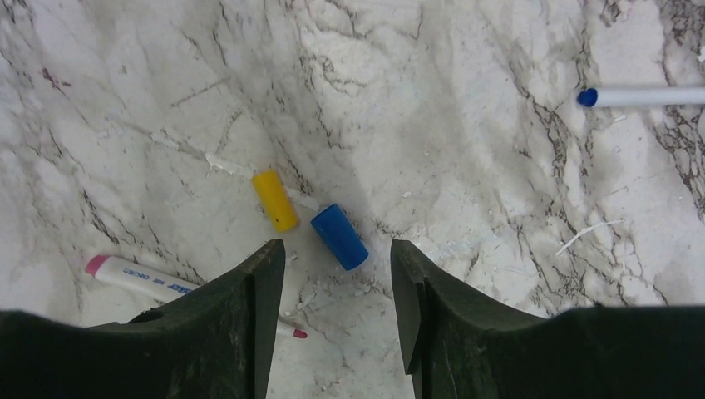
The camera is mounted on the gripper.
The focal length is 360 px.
Input: How far is the yellow cap seen at (278, 207) beyond where the jaws currently end, along the gripper axis?
(1) 1.9 centimetres
(2) 3.0 centimetres
(3) 4.9 centimetres
(4) 1.2 centimetres
Output: 2
Input: how far in front of the tool tip is the blue cap seen at (331, 224), along the approach
(1) 9.4 centimetres
(2) 2.3 centimetres
(3) 4.6 centimetres
(4) 1.1 centimetres
Output: 2
Input: can u tell if the yellow cap seen at (278, 207) is left or right of gripper
(1) left
(2) right
Output: 1
